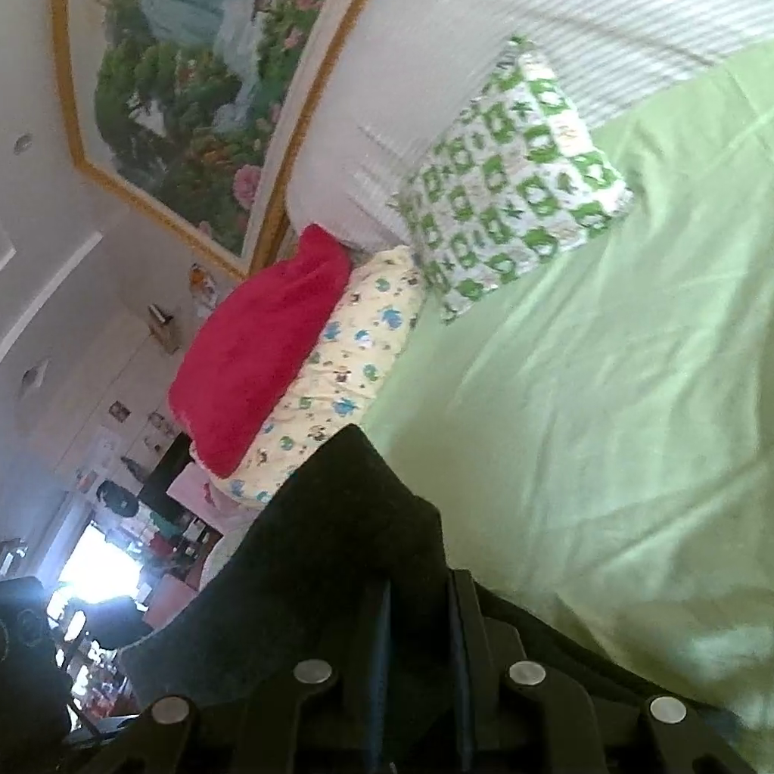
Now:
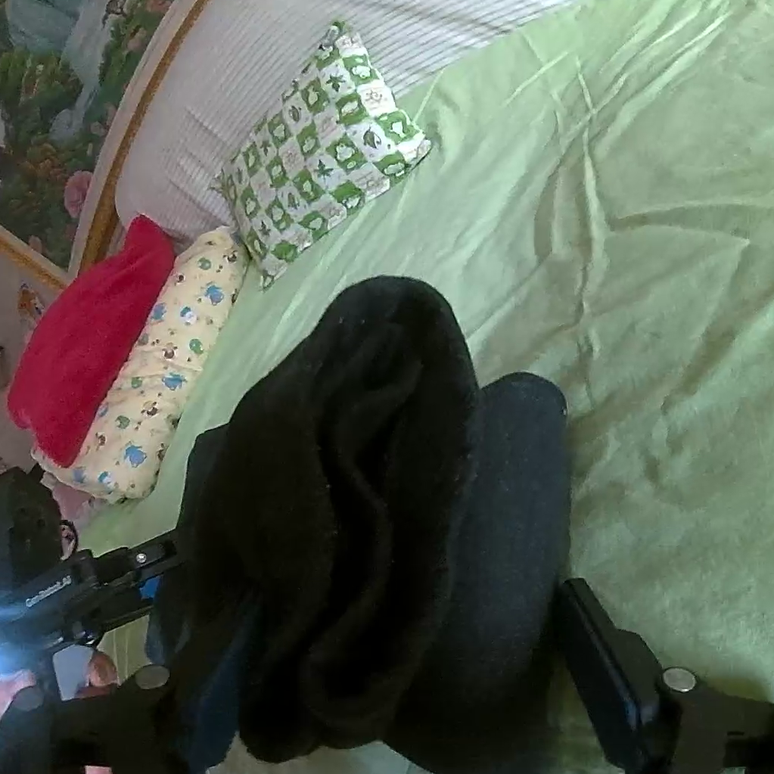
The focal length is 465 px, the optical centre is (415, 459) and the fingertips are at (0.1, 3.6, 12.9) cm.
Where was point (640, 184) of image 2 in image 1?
out of view
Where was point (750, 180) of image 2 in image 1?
out of view
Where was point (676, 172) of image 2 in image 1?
out of view
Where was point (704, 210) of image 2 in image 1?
out of view
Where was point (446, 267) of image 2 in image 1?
[652, 399]
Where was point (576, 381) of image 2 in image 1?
[758, 689]
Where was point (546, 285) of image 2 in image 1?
[764, 500]
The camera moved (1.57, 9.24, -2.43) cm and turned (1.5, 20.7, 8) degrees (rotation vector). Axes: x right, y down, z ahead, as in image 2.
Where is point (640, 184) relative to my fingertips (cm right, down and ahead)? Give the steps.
In image 1: out of view, so can't triangulate
Depth ~ 18.2 cm
Right of the camera ~ 11.2 cm
Down from the camera ~ -13.7 cm
From the fingertips = (right, down, depth) - fingertips = (11.2, -13.7, 18.2) - (0.1, 3.6, 12.9) = (11.1, -17.3, 5.3) cm
Between the fingers? no
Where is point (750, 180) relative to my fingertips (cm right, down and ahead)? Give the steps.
In image 1: out of view, so can't triangulate
Depth ~ 12.6 cm
Right of the camera ~ 13.7 cm
Down from the camera ~ -11.4 cm
From the fingertips = (right, down, depth) - fingertips = (13.7, -11.4, 12.6) - (0.1, 3.6, 12.9) = (13.6, -15.0, -0.3) cm
Between the fingers? no
